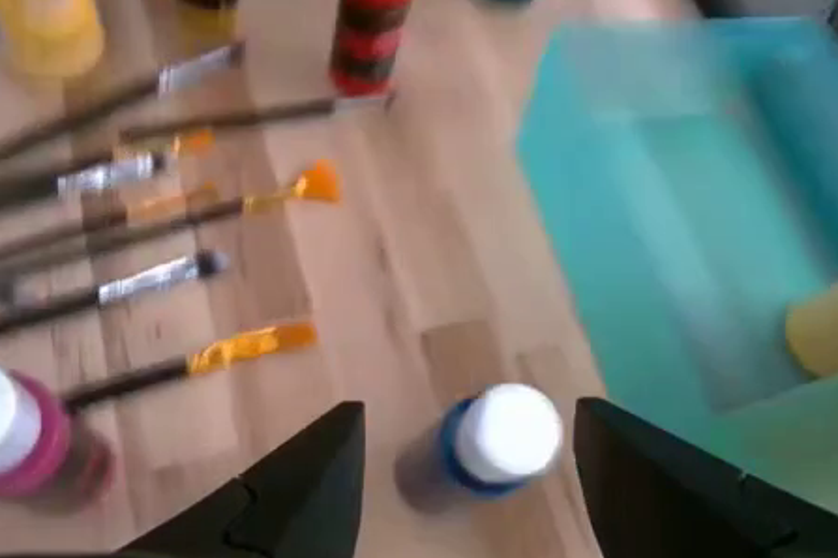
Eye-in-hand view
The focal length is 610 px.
**Question:** If the yellow bottle @ (38, 14) slid steadily leftward across the picture while the red bottle @ (379, 25) stayed put, would their side-to-side gap shrink at first?
**Answer:** no

**Question:** Which is horizontally closer to the image's right edge, the red bottle @ (379, 25) or the yellow bottle @ (38, 14)?
**Answer:** the red bottle

